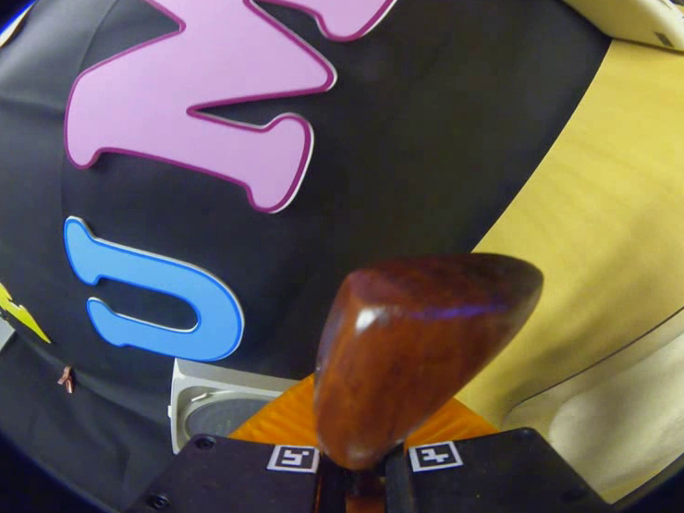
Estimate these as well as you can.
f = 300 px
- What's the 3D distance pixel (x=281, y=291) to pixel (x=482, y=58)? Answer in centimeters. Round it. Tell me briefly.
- That's roughly 43 cm.
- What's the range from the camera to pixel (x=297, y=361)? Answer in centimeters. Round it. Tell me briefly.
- Its depth is about 53 cm.
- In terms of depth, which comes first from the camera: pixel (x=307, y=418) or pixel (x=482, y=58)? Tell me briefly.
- Pixel (x=307, y=418) is nearer the lens.
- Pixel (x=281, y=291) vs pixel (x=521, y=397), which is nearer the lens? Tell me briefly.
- Pixel (x=521, y=397), by the look of it.
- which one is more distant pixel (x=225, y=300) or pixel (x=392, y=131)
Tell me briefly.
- Pixel (x=225, y=300) is further away.
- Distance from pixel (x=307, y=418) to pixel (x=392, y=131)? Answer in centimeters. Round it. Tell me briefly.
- approx 30 cm
